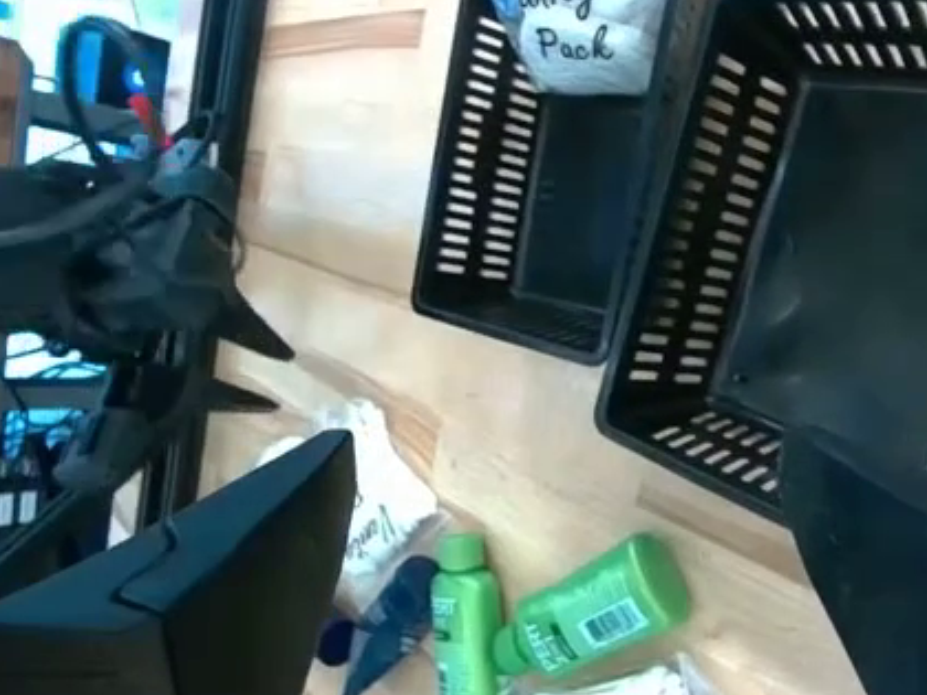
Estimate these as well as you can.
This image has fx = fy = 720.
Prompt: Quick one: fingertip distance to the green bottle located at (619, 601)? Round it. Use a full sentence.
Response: The distance from the fingertips to the green bottle located at (619, 601) is 19 centimetres.

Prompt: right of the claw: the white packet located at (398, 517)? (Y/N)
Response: N

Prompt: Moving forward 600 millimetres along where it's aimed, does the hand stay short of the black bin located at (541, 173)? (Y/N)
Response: N

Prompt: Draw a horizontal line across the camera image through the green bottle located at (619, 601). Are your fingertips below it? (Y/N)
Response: N.

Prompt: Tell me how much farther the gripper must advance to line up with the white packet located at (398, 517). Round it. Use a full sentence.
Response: Looking down the gripper's axis, the fingertips are behind the white packet located at (398, 517) by 26 centimetres.

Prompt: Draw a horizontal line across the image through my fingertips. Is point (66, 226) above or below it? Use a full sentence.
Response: In the image, point (66, 226) is above the fingertips.

